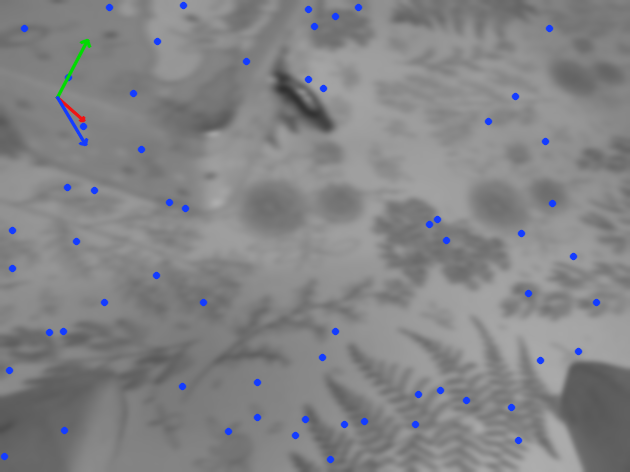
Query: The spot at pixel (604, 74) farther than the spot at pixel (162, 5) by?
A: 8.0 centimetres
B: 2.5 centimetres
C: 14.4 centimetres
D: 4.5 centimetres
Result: C
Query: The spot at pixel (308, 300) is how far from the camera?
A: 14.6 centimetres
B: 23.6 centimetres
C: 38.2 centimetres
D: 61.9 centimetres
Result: B
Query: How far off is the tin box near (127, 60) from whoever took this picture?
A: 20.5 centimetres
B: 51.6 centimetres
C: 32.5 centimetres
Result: A
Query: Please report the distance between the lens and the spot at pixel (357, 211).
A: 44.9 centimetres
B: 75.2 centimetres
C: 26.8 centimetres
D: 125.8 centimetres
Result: C
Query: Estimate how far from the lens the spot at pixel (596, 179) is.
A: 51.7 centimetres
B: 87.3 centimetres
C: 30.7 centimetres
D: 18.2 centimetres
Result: C
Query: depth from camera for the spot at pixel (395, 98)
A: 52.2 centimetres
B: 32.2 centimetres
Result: B
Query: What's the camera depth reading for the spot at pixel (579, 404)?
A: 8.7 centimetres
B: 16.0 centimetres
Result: A
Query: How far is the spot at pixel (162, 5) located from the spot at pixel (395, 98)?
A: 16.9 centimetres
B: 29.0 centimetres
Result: A
